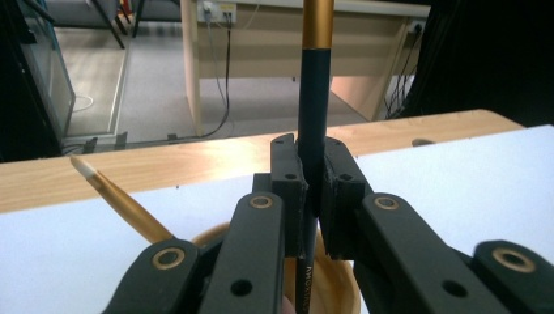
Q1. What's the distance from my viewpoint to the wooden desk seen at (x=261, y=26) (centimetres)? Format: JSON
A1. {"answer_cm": 135}

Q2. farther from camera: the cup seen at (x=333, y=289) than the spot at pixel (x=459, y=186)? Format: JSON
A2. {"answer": false}

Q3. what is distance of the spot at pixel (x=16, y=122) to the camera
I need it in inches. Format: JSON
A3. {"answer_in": 42}

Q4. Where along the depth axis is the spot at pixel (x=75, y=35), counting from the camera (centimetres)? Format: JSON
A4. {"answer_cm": 300}

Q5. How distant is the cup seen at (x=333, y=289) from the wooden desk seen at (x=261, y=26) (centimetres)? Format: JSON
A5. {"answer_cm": 142}

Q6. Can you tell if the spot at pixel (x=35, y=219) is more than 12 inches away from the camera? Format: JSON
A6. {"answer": false}

